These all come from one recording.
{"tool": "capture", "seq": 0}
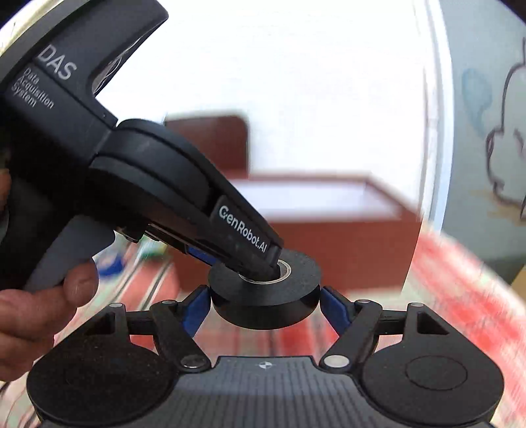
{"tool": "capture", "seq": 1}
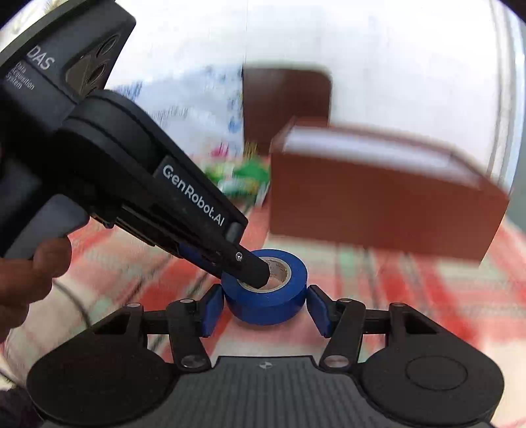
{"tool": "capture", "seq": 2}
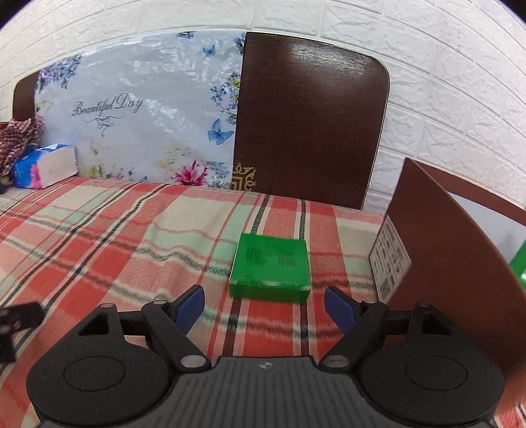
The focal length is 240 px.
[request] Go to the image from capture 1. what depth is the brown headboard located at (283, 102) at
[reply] About 0.511 meters.
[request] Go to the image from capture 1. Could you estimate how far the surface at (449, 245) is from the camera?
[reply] About 0.225 meters.
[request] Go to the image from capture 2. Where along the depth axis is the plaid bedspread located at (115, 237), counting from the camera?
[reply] About 0.212 meters.
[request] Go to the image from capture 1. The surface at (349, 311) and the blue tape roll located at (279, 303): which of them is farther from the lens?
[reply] The blue tape roll located at (279, 303).
